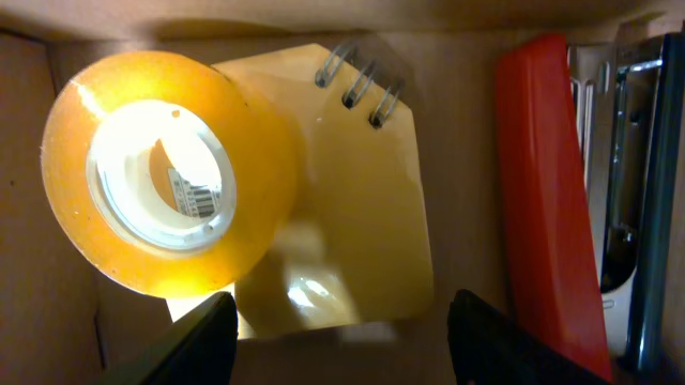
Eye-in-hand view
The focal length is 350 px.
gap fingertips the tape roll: 5.9 cm
